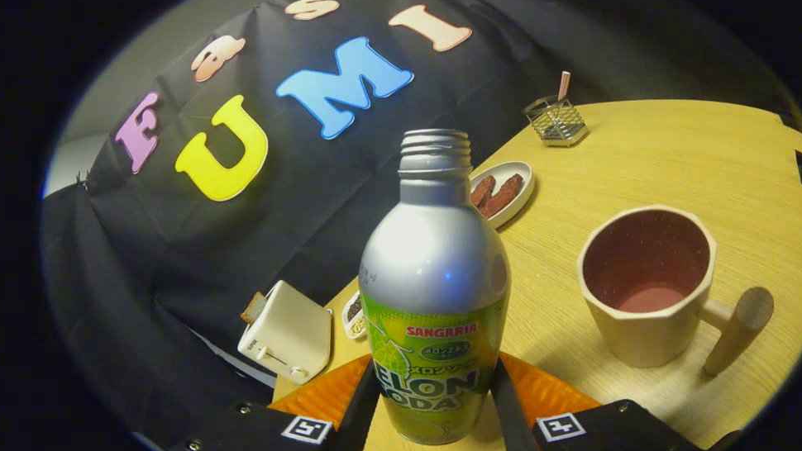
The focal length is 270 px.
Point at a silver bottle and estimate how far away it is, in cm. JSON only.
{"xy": [433, 290], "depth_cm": 8.4}
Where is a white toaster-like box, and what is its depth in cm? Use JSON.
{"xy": [288, 332], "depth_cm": 36.9}
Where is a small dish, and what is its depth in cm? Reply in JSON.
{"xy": [353, 315], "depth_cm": 45.5}
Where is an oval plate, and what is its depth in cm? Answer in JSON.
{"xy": [503, 190], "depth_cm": 45.7}
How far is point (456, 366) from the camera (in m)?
0.096
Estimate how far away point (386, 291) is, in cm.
8.8
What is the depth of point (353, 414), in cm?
8.2
